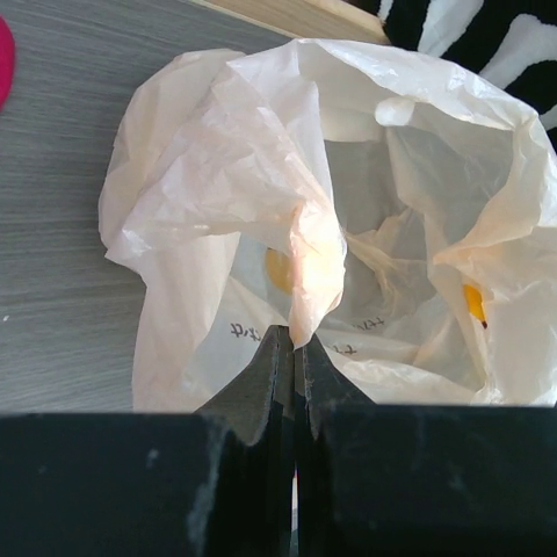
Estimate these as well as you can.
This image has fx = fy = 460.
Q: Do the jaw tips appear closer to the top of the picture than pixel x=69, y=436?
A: yes
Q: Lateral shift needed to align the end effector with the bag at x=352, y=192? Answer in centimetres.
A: 5.5 to the right
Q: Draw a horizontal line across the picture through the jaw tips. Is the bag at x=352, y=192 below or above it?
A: above
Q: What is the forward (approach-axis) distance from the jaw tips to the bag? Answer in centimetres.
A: 27.8
